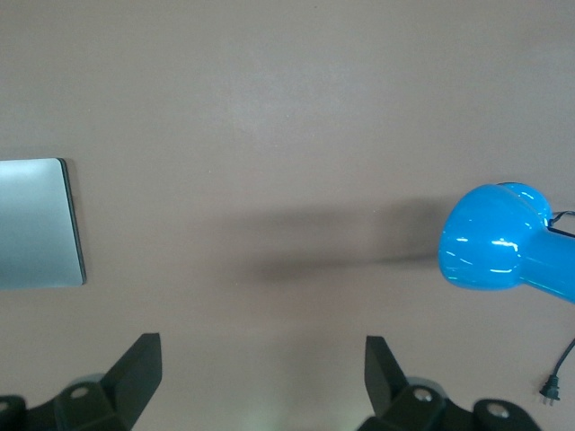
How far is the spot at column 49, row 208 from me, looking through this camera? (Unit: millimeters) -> 550
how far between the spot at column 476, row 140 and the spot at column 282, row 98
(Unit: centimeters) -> 30.3
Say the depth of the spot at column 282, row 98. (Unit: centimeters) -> 52.0
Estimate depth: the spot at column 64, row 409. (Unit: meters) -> 0.096
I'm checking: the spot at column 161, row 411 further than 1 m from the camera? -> no
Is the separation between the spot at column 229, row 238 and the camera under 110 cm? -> yes
